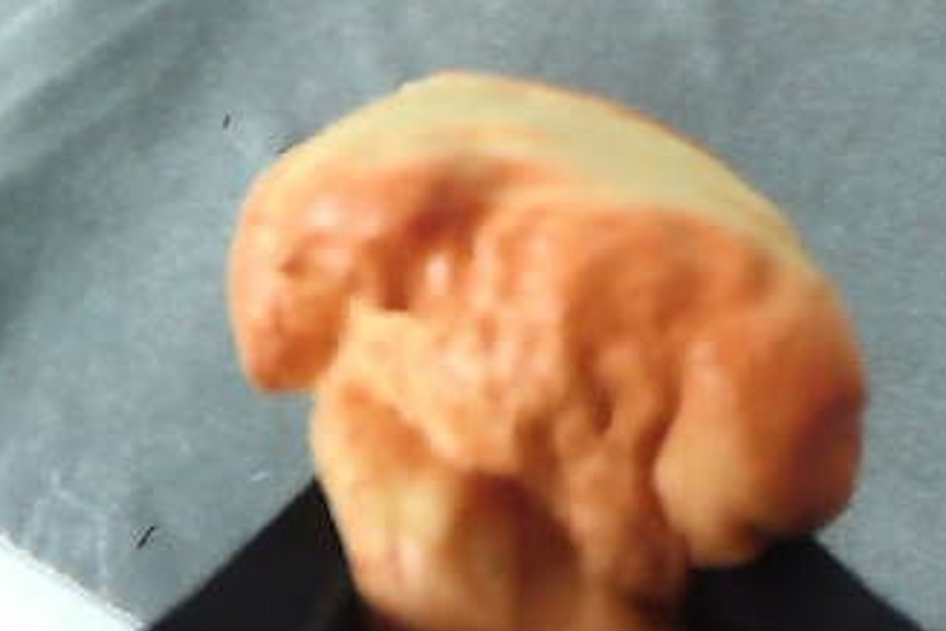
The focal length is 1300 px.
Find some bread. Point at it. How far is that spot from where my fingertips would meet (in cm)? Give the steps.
Where the fingertips would meet: pixel (533, 442), depth ≈ 12.3 cm
Bread: pixel (574, 351), depth ≈ 8.3 cm
Ahead = object depth - fingertip depth = 8.3 - 12.3 = -4.0 cm
Right of the fingertips ≈ 0.2 cm
Down from the fingertips ≈ -1.5 cm
Total distance = sqrt(ahead^2 + right^2 + down^2) = sqrt((-4.0)^2 + 0.2^2 + (-1.5)^2) = 4.3 cm
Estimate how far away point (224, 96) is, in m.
0.529
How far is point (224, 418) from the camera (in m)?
0.450
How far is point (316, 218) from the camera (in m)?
0.090
